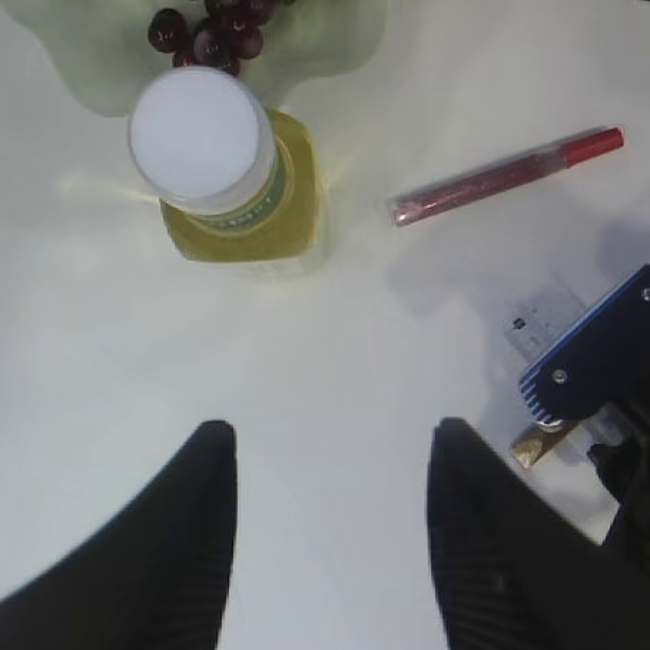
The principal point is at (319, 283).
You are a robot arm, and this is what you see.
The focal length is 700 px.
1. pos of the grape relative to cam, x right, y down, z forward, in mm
(-57, -143, 377)
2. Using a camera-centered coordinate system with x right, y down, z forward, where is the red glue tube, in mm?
(102, -59, 389)
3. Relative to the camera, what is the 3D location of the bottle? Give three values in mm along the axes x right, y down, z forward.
(-28, -33, 198)
